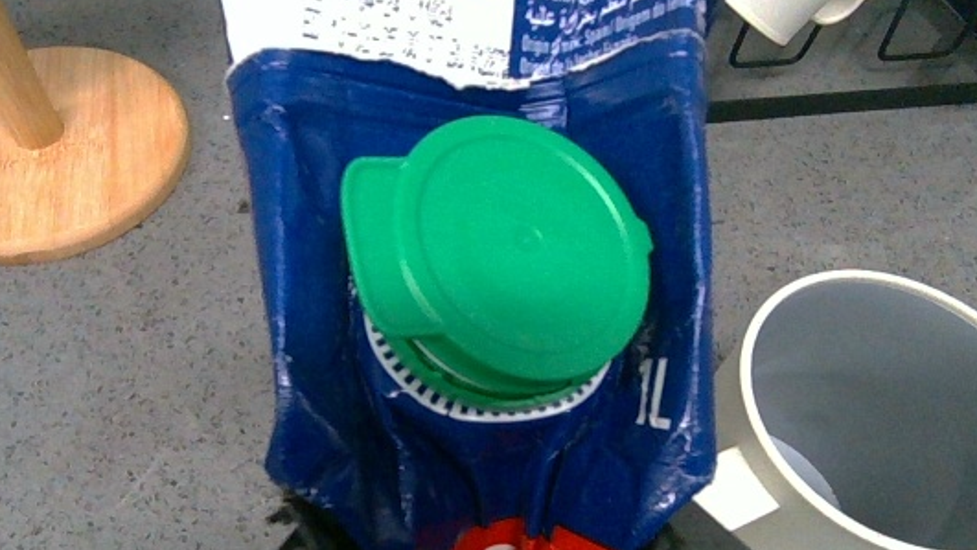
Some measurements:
Q1. Sideways adjustment for the green cap? Answer in a sentence.
A1. The lateral offset of the green cap from the gripper fingertips is 3mm to the left.

Q2. In the approach direction, what's the distance between the fingertips and the cup at (865, 479)? Answer in a sentence.
A2. Ignoring sideways offset, the cup at (865, 479) is ahead of the fingertips along the gripper's pointing direction by 113mm.

Q3. Lateral offset direction of the cup at (865, 479) relative to the TCP: left or right? Answer in a sentence.
A3. The cup at (865, 479) lies to the gripper's right.

Q4. how far away is the green cap from the camera in this shot
Answer in a sentence.
A4. The camera is separated from the green cap by 72mm.

